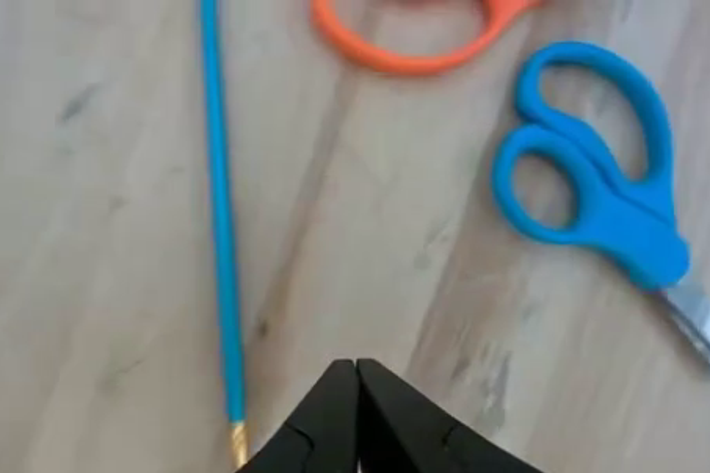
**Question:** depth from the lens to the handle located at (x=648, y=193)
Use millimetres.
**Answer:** approximately 149 mm

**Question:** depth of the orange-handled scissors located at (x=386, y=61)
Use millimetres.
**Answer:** approximately 136 mm

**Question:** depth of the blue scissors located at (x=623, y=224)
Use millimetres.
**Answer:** approximately 149 mm

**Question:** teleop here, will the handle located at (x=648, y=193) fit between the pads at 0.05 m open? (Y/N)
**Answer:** Y

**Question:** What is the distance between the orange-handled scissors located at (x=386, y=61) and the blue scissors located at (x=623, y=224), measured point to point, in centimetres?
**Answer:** approximately 8.5 cm

